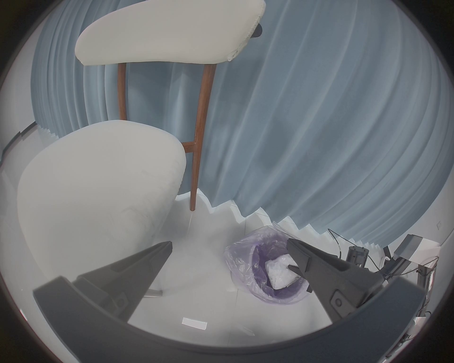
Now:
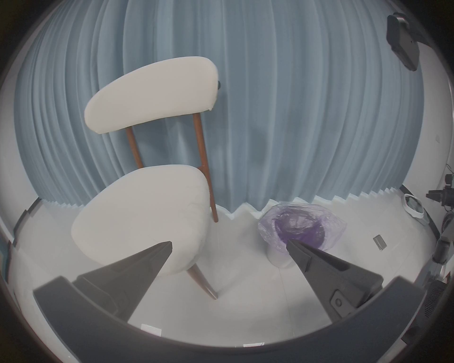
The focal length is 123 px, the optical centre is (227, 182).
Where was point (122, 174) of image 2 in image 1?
[106, 120]
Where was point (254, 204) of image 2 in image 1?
[241, 207]
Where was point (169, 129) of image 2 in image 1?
[172, 82]
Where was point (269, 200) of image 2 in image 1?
[259, 208]
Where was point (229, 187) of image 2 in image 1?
[219, 179]
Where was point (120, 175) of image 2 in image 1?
[103, 121]
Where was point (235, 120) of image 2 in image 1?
[260, 101]
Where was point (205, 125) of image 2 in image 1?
[220, 93]
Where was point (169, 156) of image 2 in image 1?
[163, 116]
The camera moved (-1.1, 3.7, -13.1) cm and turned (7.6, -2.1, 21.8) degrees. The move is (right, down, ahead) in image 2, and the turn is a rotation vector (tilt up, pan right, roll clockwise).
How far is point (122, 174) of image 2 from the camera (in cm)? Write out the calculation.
Same point in image 1: (106, 120)
Lens distortion: too large to triangulate
Depth by eye ≈ 54.1 cm
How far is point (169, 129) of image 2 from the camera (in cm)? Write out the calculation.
Same point in image 1: (172, 82)
Lens distortion: too large to triangulate
Depth by eye ≈ 49.5 cm
